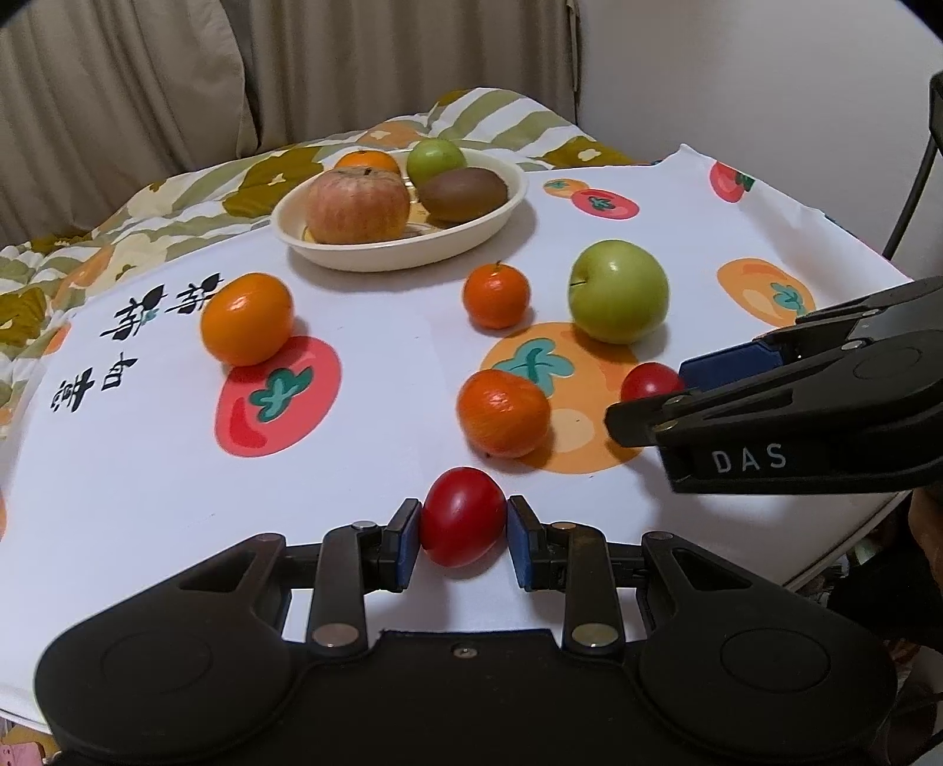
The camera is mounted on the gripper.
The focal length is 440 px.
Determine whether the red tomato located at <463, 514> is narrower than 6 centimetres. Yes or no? Yes.
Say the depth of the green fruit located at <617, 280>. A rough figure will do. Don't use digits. Twenty centimetres.
